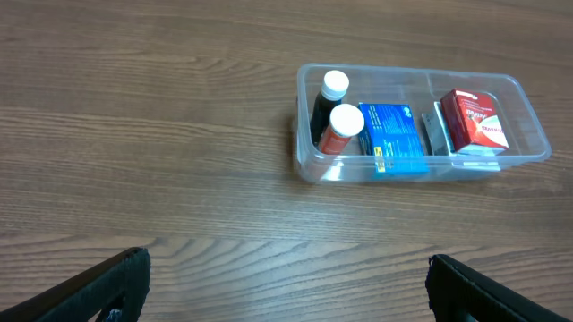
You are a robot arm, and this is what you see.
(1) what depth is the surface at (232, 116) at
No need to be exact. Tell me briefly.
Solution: The range from the camera to the surface at (232, 116) is 17 inches.
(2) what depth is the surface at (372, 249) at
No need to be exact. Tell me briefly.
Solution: The range from the camera to the surface at (372, 249) is 15 inches.
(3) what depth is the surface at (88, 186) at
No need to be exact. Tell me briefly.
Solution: The range from the camera to the surface at (88, 186) is 14 inches.
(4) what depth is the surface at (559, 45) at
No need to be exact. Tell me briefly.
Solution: The range from the camera to the surface at (559, 45) is 24 inches.
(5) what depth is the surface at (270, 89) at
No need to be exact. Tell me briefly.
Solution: The range from the camera to the surface at (270, 89) is 18 inches.
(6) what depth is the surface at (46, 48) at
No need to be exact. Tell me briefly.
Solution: The range from the camera to the surface at (46, 48) is 16 inches.
